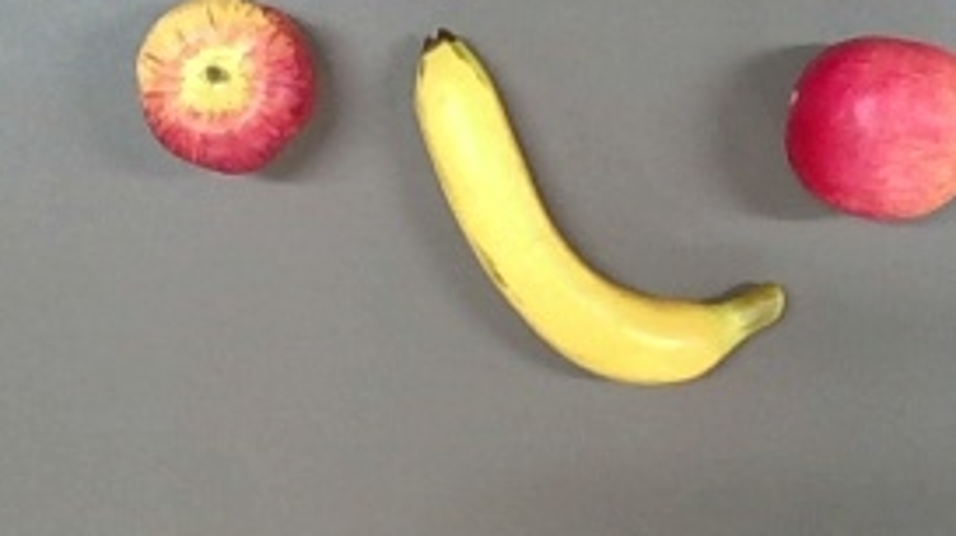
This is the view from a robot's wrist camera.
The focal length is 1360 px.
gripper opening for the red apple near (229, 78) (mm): 69
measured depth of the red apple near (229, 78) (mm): 533
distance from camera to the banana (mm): 579
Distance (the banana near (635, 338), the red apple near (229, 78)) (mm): 199
